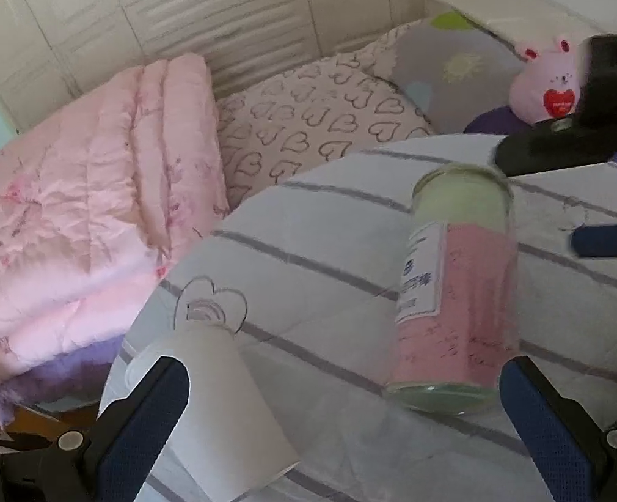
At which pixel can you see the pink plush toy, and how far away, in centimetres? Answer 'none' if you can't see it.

(546, 82), 41.2 centimetres

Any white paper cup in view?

yes

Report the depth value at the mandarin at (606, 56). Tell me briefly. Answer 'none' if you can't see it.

none

